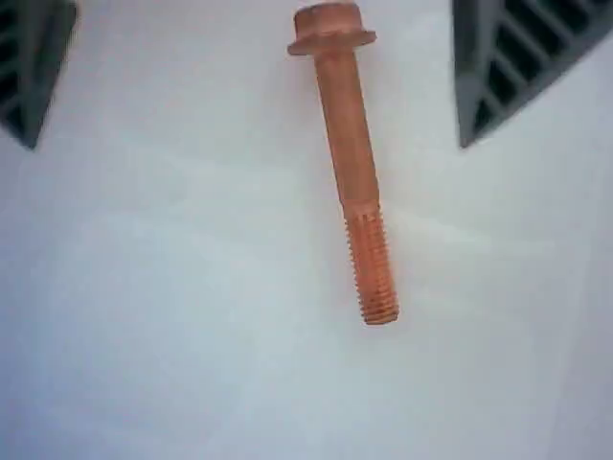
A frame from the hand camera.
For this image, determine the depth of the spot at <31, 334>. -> ~226 millimetres
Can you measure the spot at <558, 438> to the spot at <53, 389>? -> ~263 millimetres
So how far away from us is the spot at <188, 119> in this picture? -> ~224 millimetres
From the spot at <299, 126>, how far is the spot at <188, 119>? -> ~57 millimetres
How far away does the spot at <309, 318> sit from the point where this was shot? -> ~226 millimetres
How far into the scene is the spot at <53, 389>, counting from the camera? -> ~226 millimetres
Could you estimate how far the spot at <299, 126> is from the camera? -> ~225 millimetres
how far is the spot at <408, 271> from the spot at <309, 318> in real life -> ~57 millimetres
